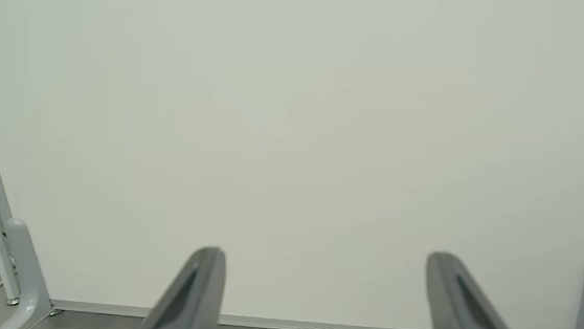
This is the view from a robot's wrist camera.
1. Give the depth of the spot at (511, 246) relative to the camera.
71.1 cm
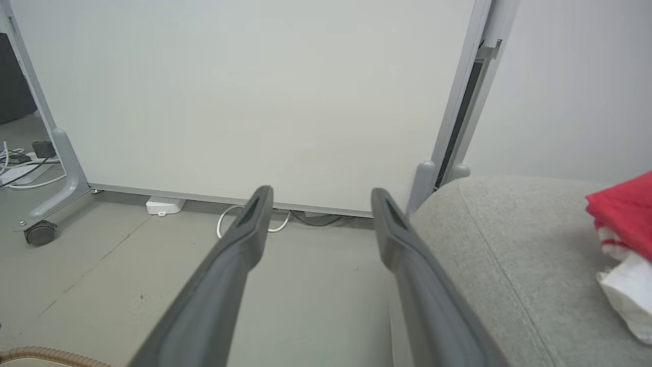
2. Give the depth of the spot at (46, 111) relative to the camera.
61.0 cm
